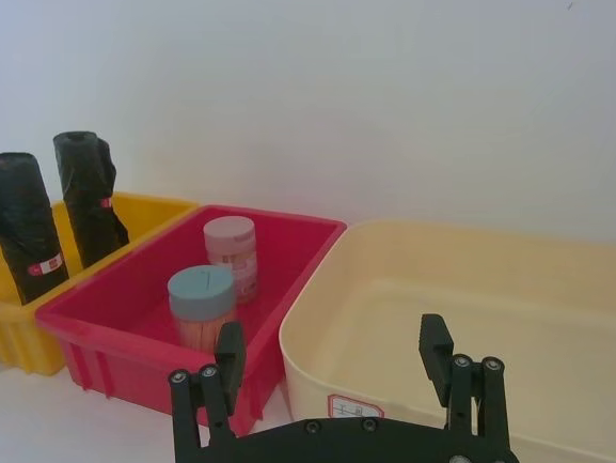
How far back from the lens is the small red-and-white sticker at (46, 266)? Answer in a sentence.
From where the picture was taken, the small red-and-white sticker at (46, 266) is about 363 millimeters away.
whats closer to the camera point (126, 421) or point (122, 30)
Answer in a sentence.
Depth-wise, of point (126, 421) and point (122, 30), the nearer is point (126, 421).
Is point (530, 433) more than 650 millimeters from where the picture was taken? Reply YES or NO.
NO
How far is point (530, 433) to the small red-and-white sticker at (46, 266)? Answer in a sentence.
The distance separating point (530, 433) and the small red-and-white sticker at (46, 266) is roughly 413 millimeters.
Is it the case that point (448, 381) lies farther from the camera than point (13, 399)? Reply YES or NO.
NO
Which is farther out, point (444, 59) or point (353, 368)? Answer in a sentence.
Comparing point (444, 59) with point (353, 368), the object at greater depth is point (444, 59).
